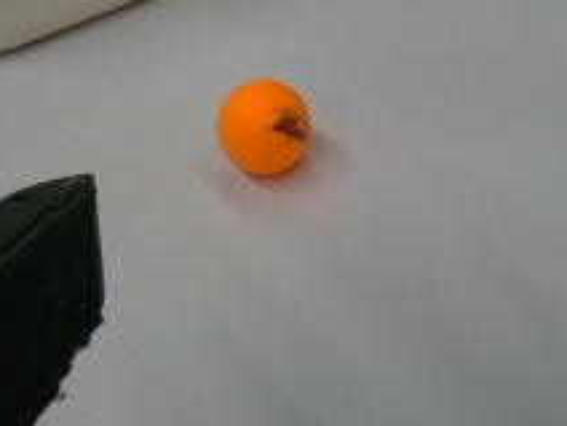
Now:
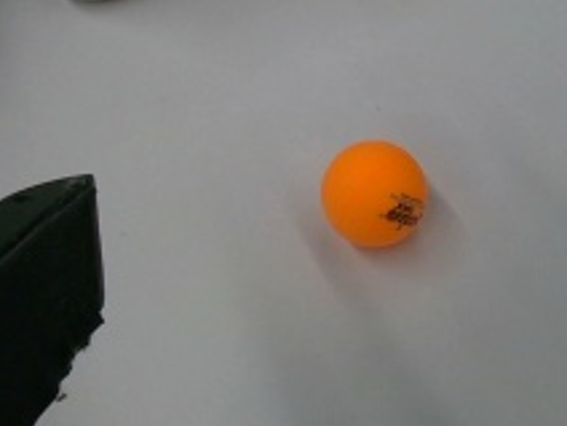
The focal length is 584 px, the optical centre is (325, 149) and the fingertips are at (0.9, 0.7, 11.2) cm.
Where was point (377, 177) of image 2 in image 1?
[261, 100]
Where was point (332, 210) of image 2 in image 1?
[227, 141]
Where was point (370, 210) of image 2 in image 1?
[258, 126]
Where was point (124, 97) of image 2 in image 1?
[27, 118]
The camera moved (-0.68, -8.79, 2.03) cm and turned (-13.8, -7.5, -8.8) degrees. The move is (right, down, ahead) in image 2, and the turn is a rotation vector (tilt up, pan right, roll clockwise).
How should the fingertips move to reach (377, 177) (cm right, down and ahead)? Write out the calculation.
In image 1: (261, 100)
Lens distortion: small
With the camera's turn undone = (261, 100) rotated by (13.8, 7.5, 8.8) degrees = (356, -50)
Shift in y = -50 - 177 = -227 px
Pixels from centre = -50 - 149 = -199 px
Depth = (focal length * move down - pixels from centre * move ahead) / shift = (584 * (-8.79) - (-199) * 2.03) / (-227) = (-5133.36 - (-403.97)) / (-227) = -4729.39 / (-227) = 20.8 cm
Right of the camera = (x - centre x) * depth / focal length = (377 - 325) * 20.8 / 584 = 1.9 cm
Down from the camera = (y - centre y) * depth / focal length = (177 - 149) * 20.8 / 584 = 1.0 cm
Offset = (right, down, depth) - fingertips = (1.9, 1.0, 20.8) - (0.9, 0.7, 11.2) = (1.0, 0.3, 9.6) cm
Between the fingers? no
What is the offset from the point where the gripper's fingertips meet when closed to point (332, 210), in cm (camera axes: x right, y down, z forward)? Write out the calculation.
In image 1: (227, 141)
Lens distortion: small
With the camera's turn undone = (227, 141) rotated by (13.8, 7.5, 8.8) degrees = (316, -11)
Shift in y = -11 - 210 = -221 px
Pixels from centre = -11 - 149 = -160 px
Depth = (focal length * move down - pixels from centre * move ahead) / shift = (584 * (-8.79) - (-160) * 2.03) / (-221) = (-5133.36 - (-324.8)) / (-221) = -4808.56 / (-221) = 21.8 cm
Right of the camera = (x - centre x) * depth / focal length = (332 - 325) * 21.8 / 584 = 0.3 cm
Down from the camera = (y - centre y) * depth / focal length = (210 - 149) * 21.8 / 584 = 2.3 cm
Offset = (right, down, depth) - fingertips = (0.3, 2.3, 21.8) - (0.9, 0.7, 11.2) = (-0.6, 1.6, 10.6) cm
Between the fingers? no
